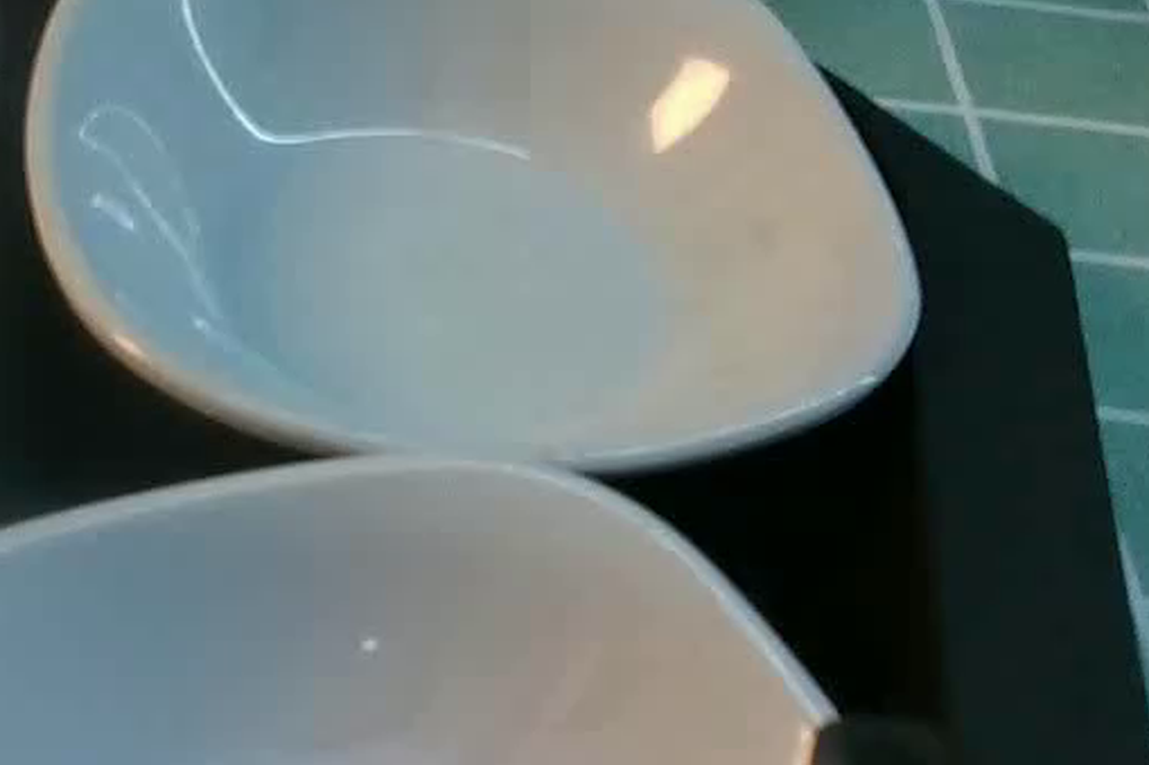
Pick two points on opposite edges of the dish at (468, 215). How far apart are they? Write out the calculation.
Real size ≈ 12.2 cm
Edges: (30, 183), (892, 207)
Size in pixels = √((892 − 30)² + (207 − 183)²) = 862 px
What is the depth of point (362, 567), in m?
0.244
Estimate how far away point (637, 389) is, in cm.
30.3
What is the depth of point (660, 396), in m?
0.298
